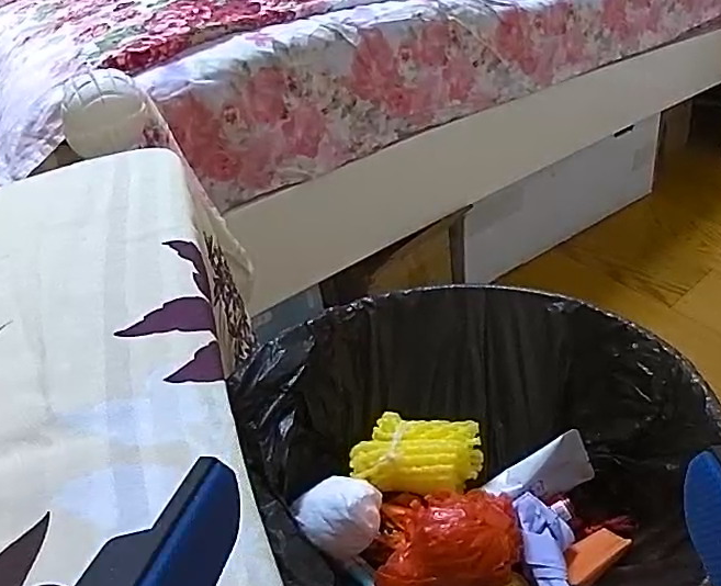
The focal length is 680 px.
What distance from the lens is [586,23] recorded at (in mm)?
1095

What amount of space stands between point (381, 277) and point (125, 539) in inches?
40.33

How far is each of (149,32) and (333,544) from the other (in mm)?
641

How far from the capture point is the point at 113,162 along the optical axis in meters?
0.469

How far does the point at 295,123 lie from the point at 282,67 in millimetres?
79

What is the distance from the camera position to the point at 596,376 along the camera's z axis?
39.2 cm

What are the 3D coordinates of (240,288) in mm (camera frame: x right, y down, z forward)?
(-112, -5, 625)

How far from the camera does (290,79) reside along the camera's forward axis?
80.3 centimetres

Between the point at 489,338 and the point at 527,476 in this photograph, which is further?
the point at 489,338

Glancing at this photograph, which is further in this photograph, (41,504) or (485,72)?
(485,72)

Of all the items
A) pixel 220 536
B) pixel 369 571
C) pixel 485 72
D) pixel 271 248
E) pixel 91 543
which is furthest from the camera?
pixel 485 72

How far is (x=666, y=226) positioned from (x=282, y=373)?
133.1 cm

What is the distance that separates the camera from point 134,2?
897mm

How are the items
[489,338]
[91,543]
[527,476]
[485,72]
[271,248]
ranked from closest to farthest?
[91,543]
[527,476]
[489,338]
[271,248]
[485,72]

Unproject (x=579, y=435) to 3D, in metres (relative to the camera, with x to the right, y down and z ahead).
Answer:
(0.138, 0.091, 0.405)

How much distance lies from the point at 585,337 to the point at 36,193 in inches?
15.22

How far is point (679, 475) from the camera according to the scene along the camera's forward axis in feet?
1.039

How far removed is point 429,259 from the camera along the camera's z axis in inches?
46.64

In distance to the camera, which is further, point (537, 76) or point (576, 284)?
point (576, 284)

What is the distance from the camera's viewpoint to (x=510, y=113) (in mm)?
1086

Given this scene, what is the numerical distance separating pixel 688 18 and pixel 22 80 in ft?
4.352

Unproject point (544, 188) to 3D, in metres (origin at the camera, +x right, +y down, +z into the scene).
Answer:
(0.364, -0.210, 1.297)

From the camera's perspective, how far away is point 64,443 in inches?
9.94
